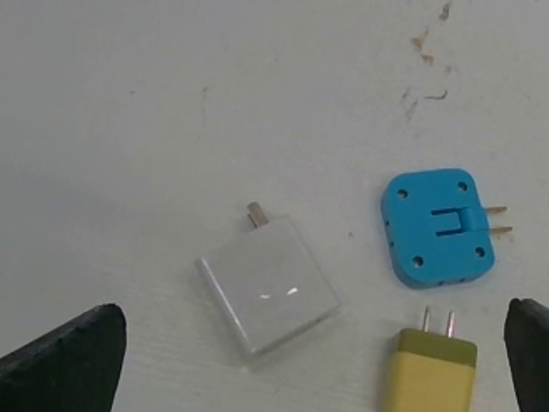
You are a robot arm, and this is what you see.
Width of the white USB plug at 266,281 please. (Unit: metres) 0.051 meters
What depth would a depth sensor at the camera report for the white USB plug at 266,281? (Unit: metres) 0.324 meters
